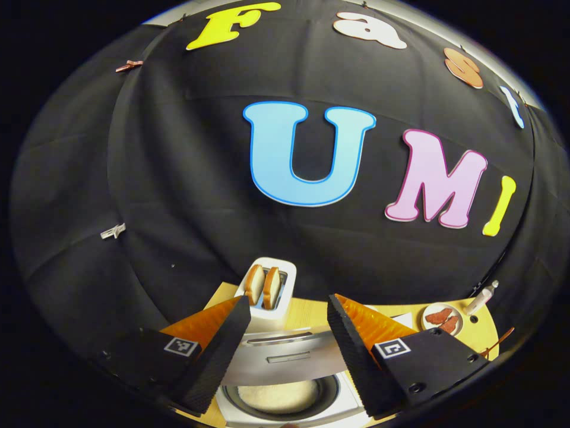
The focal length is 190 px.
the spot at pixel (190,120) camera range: 44.2 cm.
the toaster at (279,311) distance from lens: 36.9 cm.
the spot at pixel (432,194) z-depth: 43.2 cm.
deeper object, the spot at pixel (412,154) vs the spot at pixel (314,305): The spot at pixel (314,305).
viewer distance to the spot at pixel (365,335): 8.3 cm.
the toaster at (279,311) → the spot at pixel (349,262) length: 29.5 cm.
